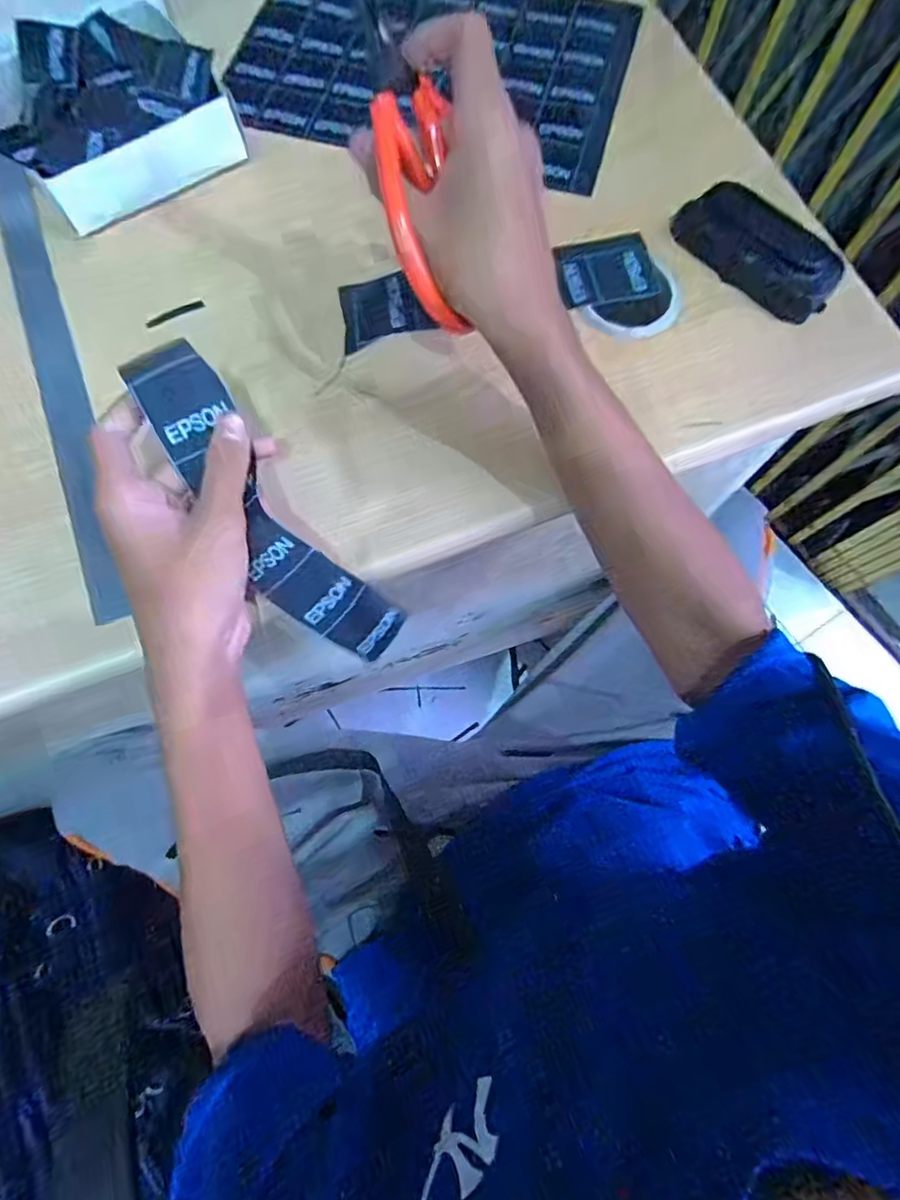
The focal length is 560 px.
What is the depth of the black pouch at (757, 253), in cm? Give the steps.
Endpoints: (680, 207), (826, 306)
True size ≈ 11.3 cm
Size in pixels = √((826 − 680)² + (306 − 207)²) = 176 px
Depth = focal length × true size / size in pixels = 560 × 11.3 / 176 = 36.0 cm
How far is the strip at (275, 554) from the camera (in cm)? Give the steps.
Endpoints: (139, 357), (374, 661)
True size ≈ 19.8 cm
Size in pixels = √((374 − 139)² + (661 − 357)²) = 384 px
Depth = focal length × true size / size in pixels = 560 × 19.8 / 384 = 28.9 cm
